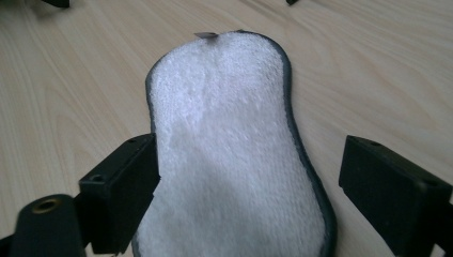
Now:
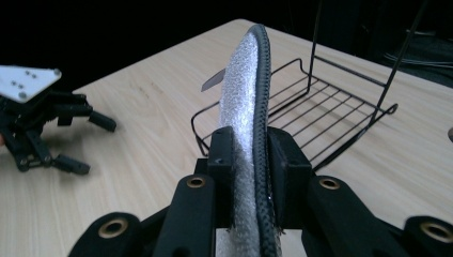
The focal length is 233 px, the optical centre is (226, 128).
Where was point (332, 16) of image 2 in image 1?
out of view
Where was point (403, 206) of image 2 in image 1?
out of view
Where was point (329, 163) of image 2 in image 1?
out of view
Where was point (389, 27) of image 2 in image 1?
out of view
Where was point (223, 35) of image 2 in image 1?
out of view
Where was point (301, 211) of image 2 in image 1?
on the gripper
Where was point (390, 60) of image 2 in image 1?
out of view
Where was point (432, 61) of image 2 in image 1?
out of view
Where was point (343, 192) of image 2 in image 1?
on the gripper
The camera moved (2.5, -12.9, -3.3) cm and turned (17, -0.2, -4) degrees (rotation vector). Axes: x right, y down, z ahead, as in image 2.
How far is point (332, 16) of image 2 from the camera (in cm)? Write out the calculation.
Match in image 1: out of view, so can't triangulate
Depth by eye ≈ 128.0 cm
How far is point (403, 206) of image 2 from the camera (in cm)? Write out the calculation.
Match in image 1: out of view, so can't triangulate
Depth by eye ≈ 22.7 cm
